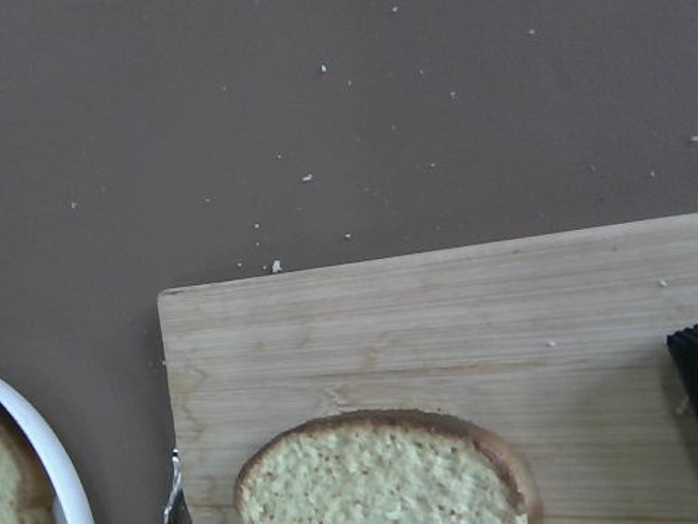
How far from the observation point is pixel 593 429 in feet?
0.656

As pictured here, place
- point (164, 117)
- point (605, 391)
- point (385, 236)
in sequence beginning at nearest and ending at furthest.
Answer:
point (605, 391) < point (385, 236) < point (164, 117)

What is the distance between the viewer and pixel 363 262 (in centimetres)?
23.3

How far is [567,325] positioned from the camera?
0.203 meters

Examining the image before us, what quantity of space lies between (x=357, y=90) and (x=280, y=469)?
0.451 ft

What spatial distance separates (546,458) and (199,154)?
178 millimetres

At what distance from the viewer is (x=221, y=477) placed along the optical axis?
10.21 inches

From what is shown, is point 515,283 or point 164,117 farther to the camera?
point 164,117

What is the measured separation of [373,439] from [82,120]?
0.653ft

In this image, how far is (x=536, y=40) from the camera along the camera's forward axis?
223 millimetres

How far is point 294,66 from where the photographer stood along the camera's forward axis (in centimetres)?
26.2

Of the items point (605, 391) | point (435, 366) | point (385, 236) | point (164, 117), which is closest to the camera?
point (605, 391)

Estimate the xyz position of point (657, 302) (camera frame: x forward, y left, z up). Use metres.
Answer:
(0.192, -0.089, -0.012)

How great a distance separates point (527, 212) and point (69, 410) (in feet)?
0.742

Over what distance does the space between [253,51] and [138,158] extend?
7.1 centimetres

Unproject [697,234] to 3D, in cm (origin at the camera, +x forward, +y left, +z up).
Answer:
(18.8, -9.8, 0.8)

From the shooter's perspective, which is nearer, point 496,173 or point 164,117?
point 496,173

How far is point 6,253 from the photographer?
332mm

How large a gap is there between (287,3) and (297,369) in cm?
13.9

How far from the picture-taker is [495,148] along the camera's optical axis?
229 mm

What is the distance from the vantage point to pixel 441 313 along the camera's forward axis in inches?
8.69

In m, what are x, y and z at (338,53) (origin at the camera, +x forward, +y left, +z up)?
(0.254, 0.004, 0.077)

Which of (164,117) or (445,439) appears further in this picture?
(164,117)
